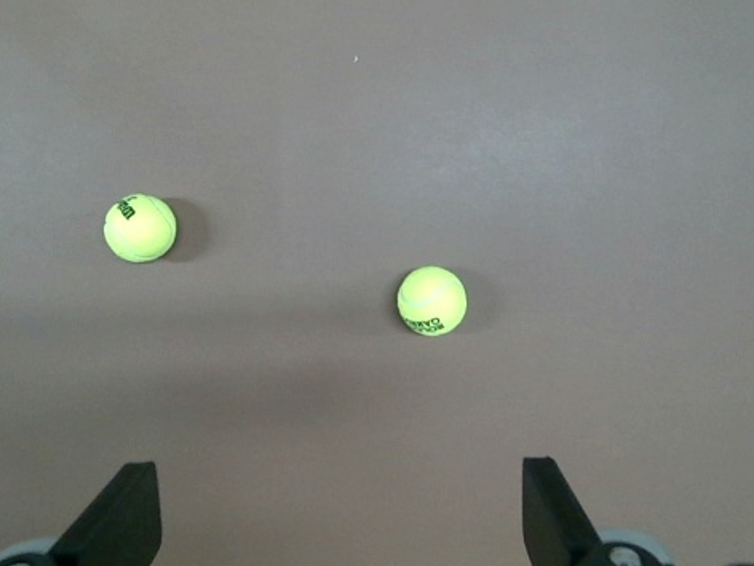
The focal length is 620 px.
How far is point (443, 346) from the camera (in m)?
0.65
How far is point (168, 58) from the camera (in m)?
0.64
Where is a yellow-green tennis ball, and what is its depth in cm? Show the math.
Location: (139, 223)
Opposite edges: (104, 227), (174, 227)
Size in the image = 174 − 104 = 70 px
Actual size ≈ 6.5 cm
Distance = focal length × actual size ÷ size in the image = 620 × 6.5 ÷ 70 = 57.6 cm
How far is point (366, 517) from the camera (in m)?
0.67
